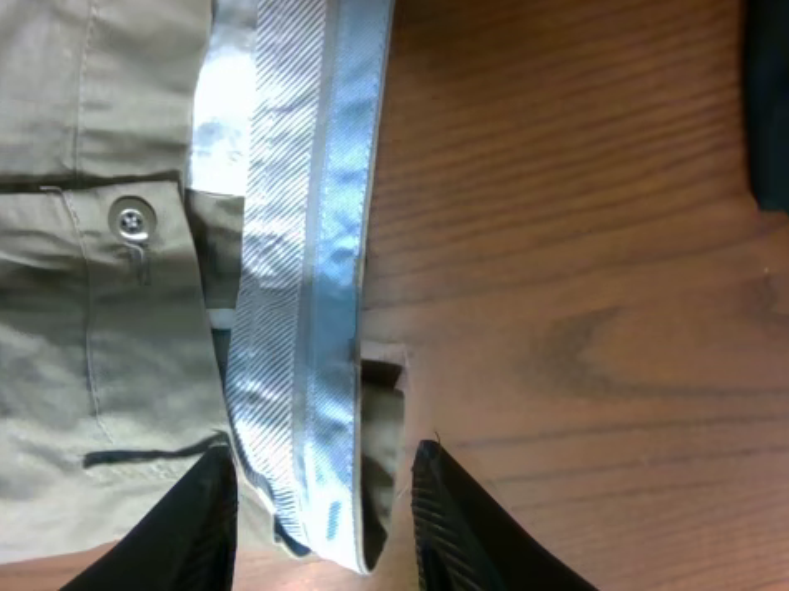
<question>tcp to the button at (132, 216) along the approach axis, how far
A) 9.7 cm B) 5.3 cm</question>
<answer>A</answer>
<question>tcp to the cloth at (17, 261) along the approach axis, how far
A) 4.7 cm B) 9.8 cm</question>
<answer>B</answer>
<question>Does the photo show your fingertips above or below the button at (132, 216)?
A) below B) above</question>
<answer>A</answer>
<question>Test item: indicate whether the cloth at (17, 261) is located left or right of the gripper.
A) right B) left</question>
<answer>B</answer>
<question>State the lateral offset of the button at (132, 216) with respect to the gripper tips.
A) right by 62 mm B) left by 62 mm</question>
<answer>B</answer>
